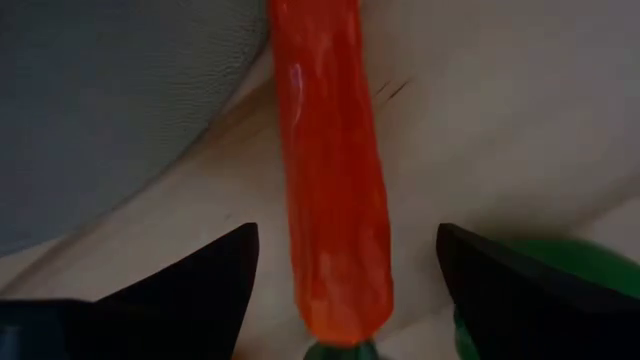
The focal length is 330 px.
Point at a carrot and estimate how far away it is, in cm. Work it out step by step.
Pixel: (335, 190)
Opposite edges: (286, 183), (382, 174)
Apparent size = √((382 − 286)² + (183 − 174)²) = 96 px
Physical size ≈ 3.1 cm
Distance from the camera = focal length × physical size ÷ apparent size = 330 × 3.1 ÷ 96 = 10.7 cm
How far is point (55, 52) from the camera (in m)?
0.099
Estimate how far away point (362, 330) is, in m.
0.113
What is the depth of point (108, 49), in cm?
10.0
